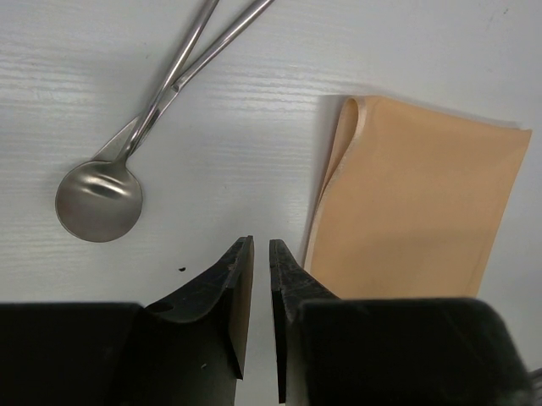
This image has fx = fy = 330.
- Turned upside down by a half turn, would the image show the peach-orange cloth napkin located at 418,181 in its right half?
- no
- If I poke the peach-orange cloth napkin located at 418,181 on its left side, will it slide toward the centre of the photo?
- no
